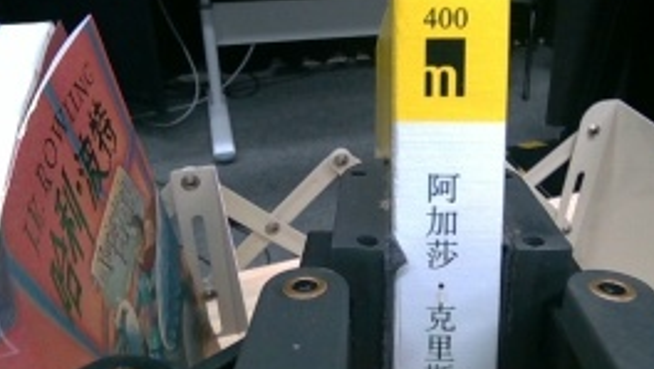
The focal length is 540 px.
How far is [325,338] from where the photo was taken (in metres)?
0.063

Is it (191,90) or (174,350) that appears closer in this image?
(174,350)

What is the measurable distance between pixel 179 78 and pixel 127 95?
25.8cm

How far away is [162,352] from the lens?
0.242 metres

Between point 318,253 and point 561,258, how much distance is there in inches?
1.43

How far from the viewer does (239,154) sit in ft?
5.718

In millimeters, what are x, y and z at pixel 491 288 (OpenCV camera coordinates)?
(24, 15, 77)

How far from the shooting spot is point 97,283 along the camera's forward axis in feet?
0.603

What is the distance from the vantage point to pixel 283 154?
1.742 metres

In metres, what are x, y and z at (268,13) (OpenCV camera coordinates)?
(-0.198, -0.593, 1.876)

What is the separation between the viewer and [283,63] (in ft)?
7.495

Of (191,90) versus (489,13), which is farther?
(191,90)

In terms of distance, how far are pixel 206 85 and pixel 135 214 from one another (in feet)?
6.271

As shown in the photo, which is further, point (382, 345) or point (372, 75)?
point (372, 75)

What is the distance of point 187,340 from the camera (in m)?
0.288

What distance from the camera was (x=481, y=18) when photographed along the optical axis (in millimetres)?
71

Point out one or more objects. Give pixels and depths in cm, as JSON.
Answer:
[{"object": "red-orange cover", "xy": [68, 253], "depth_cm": 16.2}]

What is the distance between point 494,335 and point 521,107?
2.049 metres
